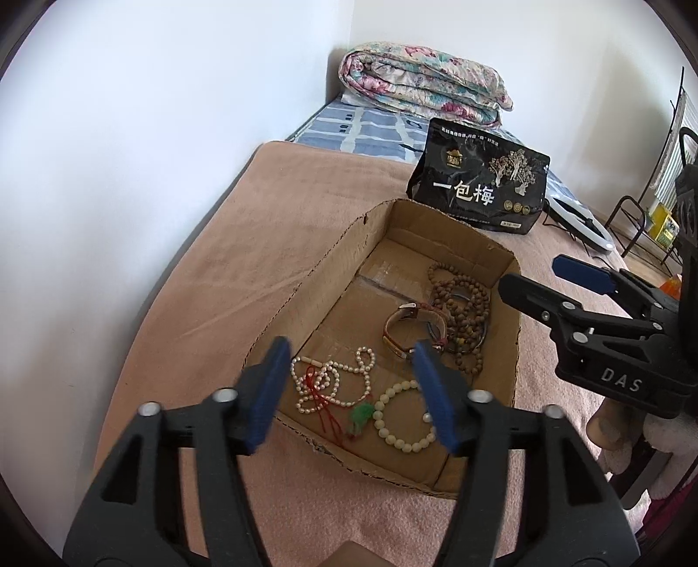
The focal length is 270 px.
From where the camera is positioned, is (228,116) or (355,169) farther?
(355,169)

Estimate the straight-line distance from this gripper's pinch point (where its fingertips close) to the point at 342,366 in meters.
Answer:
0.091

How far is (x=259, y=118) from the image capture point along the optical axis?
1.434 feet

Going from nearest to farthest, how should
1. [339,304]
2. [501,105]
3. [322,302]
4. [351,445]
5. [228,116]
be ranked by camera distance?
[351,445] → [322,302] → [339,304] → [228,116] → [501,105]

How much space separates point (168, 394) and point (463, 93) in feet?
4.054

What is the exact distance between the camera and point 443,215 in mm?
287

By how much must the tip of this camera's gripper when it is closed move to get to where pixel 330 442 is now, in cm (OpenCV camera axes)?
(-1.4, 8.5, 3.5)

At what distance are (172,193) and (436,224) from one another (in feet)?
1.034

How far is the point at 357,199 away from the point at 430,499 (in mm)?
387

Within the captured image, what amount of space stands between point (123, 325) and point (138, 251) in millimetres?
80

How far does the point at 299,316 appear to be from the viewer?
0.669ft

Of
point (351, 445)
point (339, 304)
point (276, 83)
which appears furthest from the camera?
point (276, 83)

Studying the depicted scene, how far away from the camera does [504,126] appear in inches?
50.57

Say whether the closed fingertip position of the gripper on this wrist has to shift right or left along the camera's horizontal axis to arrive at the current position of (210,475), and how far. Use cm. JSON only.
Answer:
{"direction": "left", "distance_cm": 3.2}

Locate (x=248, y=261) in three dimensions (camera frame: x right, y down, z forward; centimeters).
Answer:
(-11.5, -1.5, 28.7)

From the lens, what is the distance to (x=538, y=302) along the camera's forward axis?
0.371ft

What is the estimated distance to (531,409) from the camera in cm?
20.2

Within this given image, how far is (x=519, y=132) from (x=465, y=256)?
1620 millimetres

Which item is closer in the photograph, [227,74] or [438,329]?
[438,329]

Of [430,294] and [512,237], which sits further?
[512,237]

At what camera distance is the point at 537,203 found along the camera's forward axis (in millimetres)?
366

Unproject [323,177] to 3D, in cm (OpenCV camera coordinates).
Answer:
(-4.6, -16.6, 43.4)

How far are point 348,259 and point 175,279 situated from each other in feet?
0.630

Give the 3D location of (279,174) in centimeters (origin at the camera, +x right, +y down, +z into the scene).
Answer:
(-11.9, -17.1, 42.2)

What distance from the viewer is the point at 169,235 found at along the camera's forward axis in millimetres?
270

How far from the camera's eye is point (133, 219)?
20.2 centimetres

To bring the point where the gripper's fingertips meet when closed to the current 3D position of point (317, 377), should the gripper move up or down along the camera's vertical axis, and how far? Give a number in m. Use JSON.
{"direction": "down", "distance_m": 0.046}
